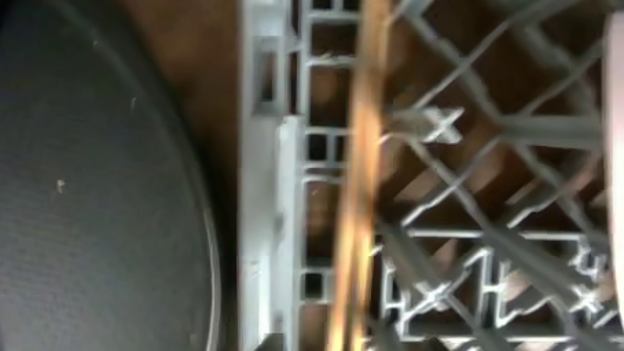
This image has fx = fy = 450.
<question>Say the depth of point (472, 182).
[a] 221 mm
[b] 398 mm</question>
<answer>[a]</answer>
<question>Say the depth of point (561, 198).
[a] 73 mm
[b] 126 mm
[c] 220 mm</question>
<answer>[c]</answer>
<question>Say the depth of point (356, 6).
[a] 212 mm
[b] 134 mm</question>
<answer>[a]</answer>
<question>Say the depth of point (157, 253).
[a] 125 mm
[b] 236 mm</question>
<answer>[b]</answer>
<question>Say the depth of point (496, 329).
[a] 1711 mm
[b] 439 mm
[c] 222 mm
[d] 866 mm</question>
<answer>[c]</answer>
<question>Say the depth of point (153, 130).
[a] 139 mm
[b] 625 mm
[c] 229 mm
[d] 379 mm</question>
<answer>[c]</answer>
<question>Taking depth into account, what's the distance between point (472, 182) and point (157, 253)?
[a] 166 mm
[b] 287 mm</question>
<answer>[a]</answer>
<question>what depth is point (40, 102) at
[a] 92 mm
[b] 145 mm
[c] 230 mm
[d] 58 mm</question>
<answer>[c]</answer>
